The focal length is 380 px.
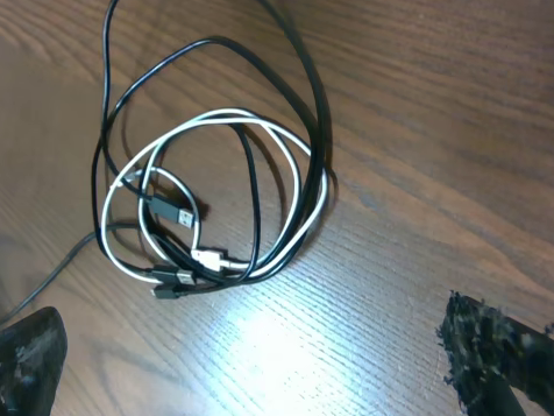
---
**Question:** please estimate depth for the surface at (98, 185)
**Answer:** 0.331 meters

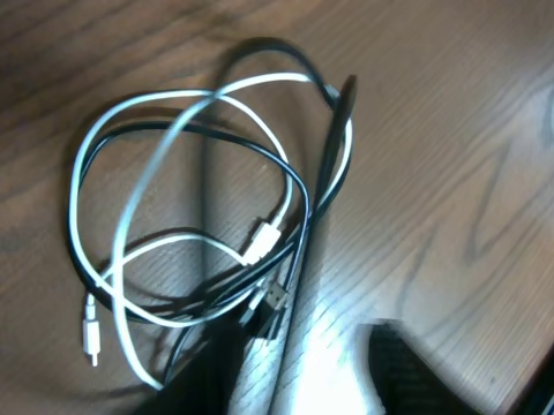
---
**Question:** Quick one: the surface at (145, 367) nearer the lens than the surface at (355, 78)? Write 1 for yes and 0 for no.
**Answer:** 1

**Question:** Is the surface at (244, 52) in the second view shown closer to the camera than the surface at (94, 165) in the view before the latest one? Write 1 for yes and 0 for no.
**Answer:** 1

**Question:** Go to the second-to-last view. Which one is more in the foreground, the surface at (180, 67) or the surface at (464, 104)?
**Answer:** The surface at (464, 104)

